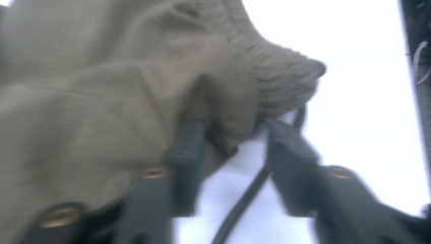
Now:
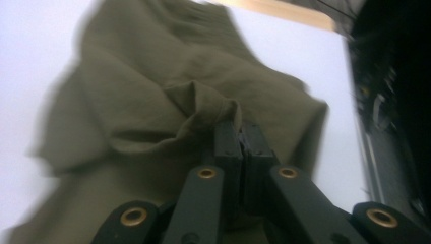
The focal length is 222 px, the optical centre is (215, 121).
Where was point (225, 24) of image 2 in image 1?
out of view
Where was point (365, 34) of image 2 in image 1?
out of view
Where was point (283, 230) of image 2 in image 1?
on the gripper
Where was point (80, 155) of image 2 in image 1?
out of view
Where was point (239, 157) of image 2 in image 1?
on the gripper
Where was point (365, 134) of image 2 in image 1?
hidden
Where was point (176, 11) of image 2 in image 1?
out of view
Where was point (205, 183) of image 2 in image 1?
on the gripper
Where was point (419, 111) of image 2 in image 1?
out of view
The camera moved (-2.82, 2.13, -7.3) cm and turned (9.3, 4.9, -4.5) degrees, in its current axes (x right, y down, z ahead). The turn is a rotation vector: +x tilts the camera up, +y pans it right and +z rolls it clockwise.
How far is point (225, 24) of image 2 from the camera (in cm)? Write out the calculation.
Match in image 1: out of view, so can't triangulate
Depth: about 25.2 cm
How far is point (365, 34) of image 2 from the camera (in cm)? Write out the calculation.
Match in image 1: out of view, so can't triangulate
Depth: about 115.9 cm
